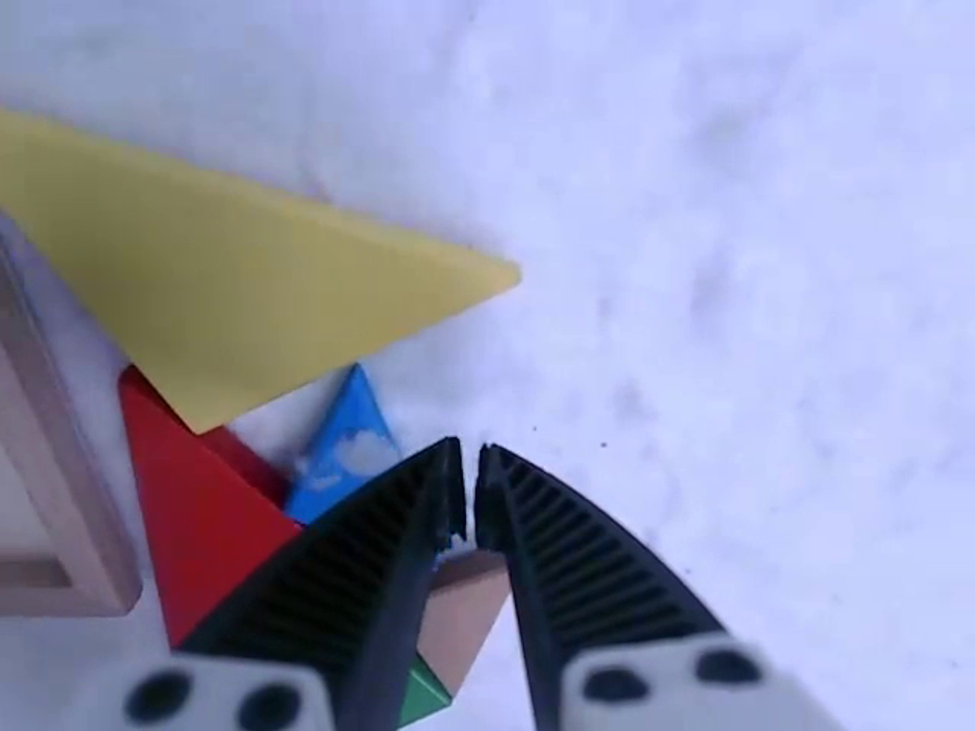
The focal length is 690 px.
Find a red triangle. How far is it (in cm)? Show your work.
Pixel: (215, 526)
Opposite edges: (142, 509), (283, 480)
Apparent size = √((283 - 142)² + (509 - 480)²) = 144 px
Physical size ≈ 2.8 cm
Depth = focal length × physical size / apparent size = 690 × 2.8 / 144 = 13.4 cm
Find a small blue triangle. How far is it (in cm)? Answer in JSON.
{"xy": [354, 448], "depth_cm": 13.1}
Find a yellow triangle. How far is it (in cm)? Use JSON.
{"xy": [238, 290], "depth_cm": 11.6}
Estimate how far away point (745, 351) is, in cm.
12.9
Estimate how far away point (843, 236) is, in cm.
11.9
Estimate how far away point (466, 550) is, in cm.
15.4
